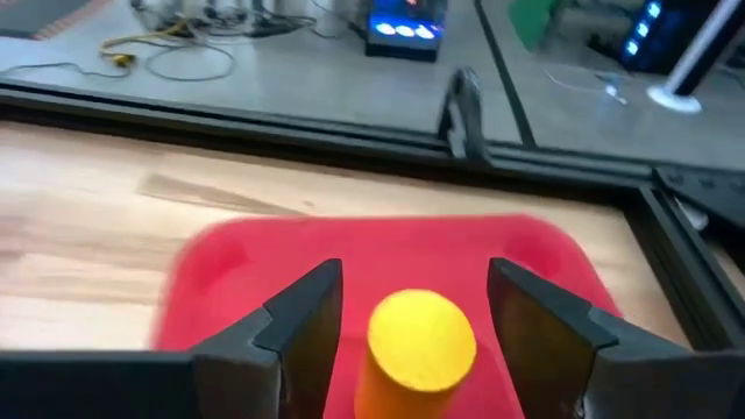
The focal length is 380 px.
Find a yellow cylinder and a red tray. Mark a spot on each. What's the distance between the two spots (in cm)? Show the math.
Yellow cylinder: pixel (420, 356), depth ~ 9.6 cm
Red tray: pixel (245, 260), depth ~ 18.4 cm
Gap in the image plane ~ 7.7 cm
Depth gap = 18.4 - 9.6 = 8.8 cm
Straight-line distance = sqrt(gap in the image plane**2 + depth gap**2) = sqrt(7.7**2 + 8.8**2) = 11.7 cm
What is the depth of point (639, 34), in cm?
252.3
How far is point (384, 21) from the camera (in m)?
2.26
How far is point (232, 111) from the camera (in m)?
0.25
